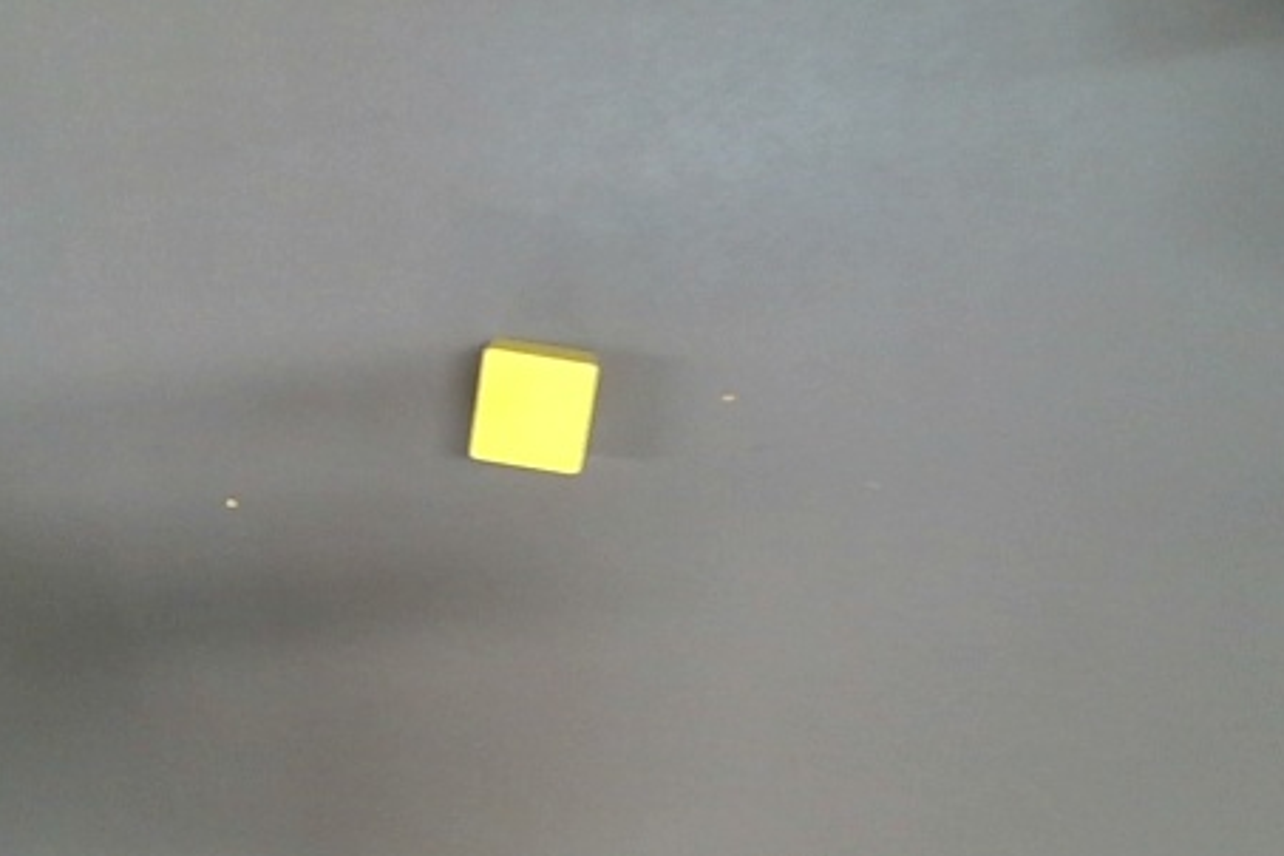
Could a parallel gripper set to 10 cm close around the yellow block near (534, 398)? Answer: Yes
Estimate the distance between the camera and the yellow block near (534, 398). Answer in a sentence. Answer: The picture puts the yellow block near (534, 398) at a depth of 47 cm.
